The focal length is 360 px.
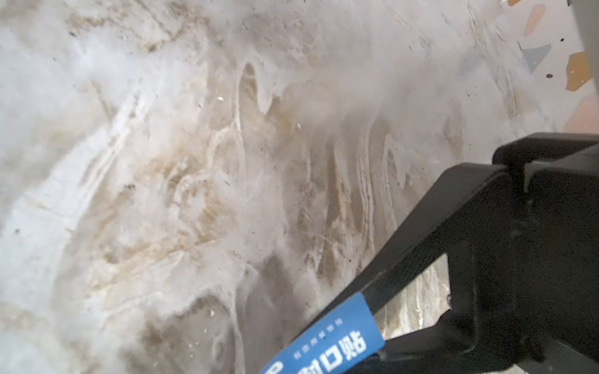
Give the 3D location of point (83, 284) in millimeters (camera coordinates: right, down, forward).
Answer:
(-53, 22, 77)

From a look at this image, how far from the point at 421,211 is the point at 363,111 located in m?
0.098

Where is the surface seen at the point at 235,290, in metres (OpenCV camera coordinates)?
(-0.021, 0.031, 0.108)

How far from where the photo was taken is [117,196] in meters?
0.092

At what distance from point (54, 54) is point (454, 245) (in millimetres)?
125

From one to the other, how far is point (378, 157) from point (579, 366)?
4.53 inches

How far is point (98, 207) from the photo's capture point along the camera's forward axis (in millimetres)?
87

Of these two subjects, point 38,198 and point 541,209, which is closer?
point 38,198

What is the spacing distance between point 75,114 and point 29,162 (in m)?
0.019

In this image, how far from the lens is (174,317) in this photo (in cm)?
9.0

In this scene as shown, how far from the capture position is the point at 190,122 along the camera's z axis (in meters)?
0.121

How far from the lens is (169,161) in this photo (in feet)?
0.357

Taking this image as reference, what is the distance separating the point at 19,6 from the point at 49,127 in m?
0.034

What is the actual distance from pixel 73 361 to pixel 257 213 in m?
0.073

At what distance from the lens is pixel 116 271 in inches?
3.30

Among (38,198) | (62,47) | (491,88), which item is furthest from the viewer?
(491,88)

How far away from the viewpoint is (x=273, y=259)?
123mm

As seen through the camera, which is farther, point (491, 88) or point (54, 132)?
point (491, 88)

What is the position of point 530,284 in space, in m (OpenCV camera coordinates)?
(0.070, 0.030, 0.123)

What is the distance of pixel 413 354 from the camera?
0.116 metres

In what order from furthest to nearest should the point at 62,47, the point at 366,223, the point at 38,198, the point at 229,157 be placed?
1. the point at 366,223
2. the point at 229,157
3. the point at 62,47
4. the point at 38,198

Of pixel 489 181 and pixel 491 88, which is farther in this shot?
pixel 491 88

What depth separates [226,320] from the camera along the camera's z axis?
3.99 inches
